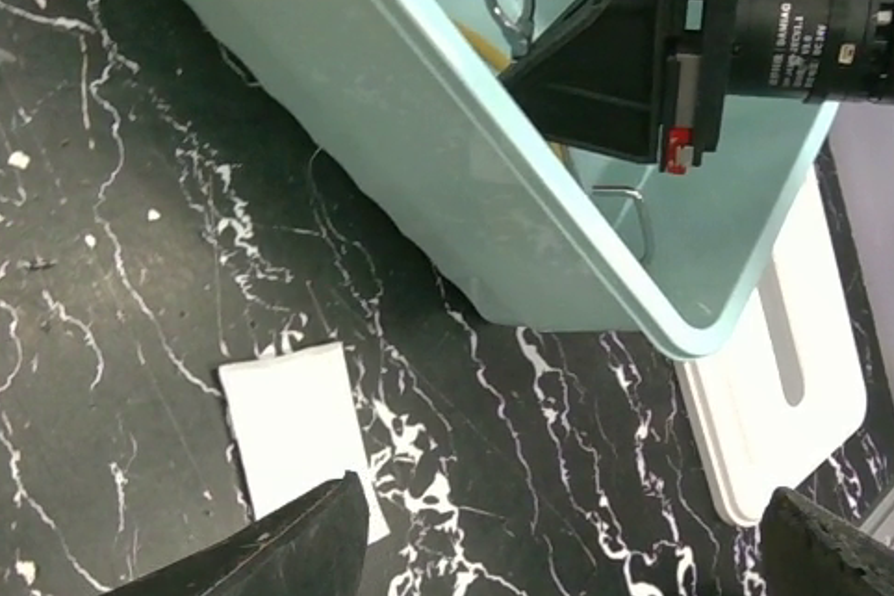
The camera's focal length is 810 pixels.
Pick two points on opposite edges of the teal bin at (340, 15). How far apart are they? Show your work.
Physical span ≈ 27.5 cm
Edges: (187, 3), (769, 260)
Apparent span = √((769 - 187)² + (260 - 3)²) = 636 px
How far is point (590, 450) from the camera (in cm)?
49.6
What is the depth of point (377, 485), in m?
0.40
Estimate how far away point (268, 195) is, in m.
0.36
